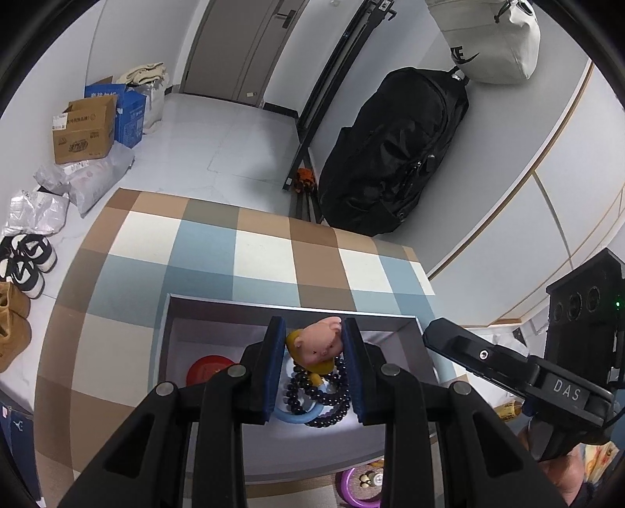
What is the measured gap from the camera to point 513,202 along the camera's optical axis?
1.044ft

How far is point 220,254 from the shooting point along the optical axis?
22.2cm

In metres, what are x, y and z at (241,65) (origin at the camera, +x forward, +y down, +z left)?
(1.539, -1.824, 0.638)

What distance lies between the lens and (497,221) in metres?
0.354

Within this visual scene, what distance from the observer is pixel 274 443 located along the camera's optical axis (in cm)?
13.2

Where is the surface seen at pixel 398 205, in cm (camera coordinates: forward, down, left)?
(46.4, -12.5, -17.9)

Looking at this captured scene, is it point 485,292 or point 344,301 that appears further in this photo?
point 485,292

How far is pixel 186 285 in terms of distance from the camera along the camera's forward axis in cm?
18.5

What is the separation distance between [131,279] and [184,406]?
0.496 feet

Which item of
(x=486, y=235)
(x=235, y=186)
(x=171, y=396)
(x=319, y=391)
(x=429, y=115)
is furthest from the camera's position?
(x=235, y=186)

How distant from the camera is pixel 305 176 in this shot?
43.74 inches

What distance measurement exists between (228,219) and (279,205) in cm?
81.1

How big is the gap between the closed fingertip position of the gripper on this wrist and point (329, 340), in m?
0.016

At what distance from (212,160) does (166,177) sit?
0.287 metres

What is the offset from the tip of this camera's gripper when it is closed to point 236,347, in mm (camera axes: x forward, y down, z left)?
(37, 26, 56)

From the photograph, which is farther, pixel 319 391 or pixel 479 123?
pixel 479 123

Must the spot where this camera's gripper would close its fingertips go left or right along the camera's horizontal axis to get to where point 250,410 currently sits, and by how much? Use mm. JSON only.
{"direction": "left", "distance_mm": 19}

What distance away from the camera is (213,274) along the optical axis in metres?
0.205

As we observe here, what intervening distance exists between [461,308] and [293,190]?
904mm

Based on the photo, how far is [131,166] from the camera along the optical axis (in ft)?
2.600

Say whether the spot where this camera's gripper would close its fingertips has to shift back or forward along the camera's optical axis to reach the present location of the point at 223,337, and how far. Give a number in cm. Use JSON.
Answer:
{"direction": "forward", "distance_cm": 2.3}

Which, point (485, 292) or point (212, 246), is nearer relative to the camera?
point (212, 246)

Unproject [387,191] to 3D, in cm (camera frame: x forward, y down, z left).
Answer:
(45.3, -15.1, -15.2)

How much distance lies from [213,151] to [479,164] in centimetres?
123.0

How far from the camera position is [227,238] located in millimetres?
239

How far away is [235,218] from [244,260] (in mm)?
61

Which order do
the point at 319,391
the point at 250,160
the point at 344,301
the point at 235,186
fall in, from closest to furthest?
the point at 319,391
the point at 344,301
the point at 235,186
the point at 250,160
